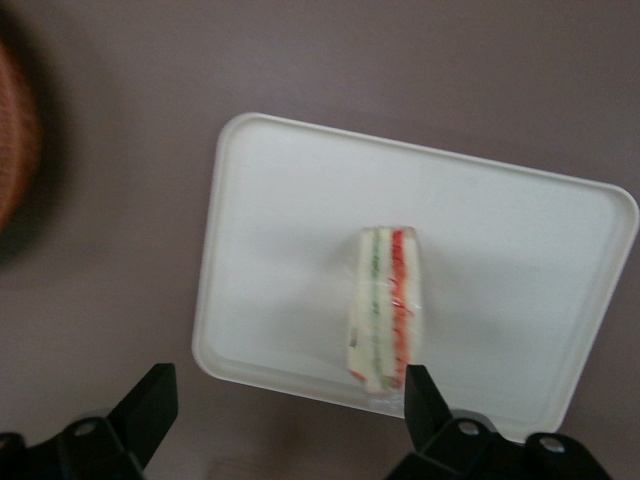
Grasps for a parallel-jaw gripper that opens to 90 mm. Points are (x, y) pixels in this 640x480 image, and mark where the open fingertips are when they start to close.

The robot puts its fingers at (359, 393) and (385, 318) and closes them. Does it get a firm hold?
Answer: No

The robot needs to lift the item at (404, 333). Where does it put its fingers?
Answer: [[330, 331], [438, 346]]

